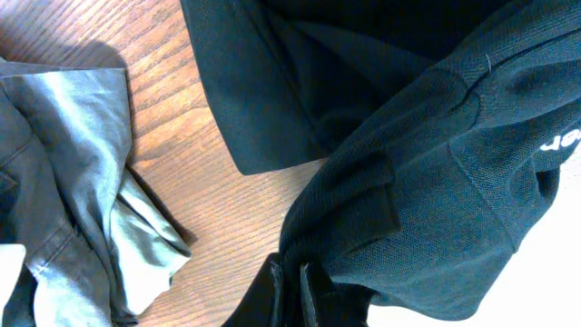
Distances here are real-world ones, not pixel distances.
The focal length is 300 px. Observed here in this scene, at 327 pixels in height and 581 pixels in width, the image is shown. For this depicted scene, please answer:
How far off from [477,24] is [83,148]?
24.6 cm

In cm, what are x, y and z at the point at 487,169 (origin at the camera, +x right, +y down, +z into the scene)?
(8.4, 0.2, 12.6)

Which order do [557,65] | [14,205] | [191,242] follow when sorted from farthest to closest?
1. [191,242]
2. [14,205]
3. [557,65]

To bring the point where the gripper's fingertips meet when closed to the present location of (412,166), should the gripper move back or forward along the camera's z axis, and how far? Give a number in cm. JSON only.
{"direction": "forward", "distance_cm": 2.6}

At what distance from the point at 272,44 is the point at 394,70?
70mm

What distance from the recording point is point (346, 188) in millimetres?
106

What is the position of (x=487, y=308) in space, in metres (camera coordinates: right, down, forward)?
(0.122, 0.091, 0.183)

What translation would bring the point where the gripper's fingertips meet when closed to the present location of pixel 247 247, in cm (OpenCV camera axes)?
(-3.4, 3.0, 12.8)

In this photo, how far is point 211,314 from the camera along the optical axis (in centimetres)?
25.1

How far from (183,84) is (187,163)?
0.187ft

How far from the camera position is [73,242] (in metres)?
0.197

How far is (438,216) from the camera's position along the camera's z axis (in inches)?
4.98

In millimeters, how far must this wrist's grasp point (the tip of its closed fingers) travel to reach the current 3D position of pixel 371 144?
52

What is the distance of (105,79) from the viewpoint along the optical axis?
197 millimetres

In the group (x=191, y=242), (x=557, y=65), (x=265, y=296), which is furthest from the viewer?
(x=191, y=242)

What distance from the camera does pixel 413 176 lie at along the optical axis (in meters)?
0.123

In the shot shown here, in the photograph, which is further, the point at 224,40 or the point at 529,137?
the point at 224,40

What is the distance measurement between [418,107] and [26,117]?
0.239 meters

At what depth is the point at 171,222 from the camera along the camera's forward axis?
0.238 meters

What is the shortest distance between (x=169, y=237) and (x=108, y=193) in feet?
0.178

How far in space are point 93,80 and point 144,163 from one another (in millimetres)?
68

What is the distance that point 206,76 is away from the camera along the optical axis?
0.621 feet

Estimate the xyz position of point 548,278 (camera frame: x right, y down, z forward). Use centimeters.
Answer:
(14.8, 6.6, 16.9)

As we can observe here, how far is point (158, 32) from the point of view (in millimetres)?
200

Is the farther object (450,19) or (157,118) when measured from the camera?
(157,118)

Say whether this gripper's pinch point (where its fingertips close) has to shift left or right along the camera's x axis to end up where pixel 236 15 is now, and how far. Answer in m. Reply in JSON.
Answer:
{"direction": "left", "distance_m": 0.032}

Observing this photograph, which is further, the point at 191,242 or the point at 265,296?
the point at 191,242
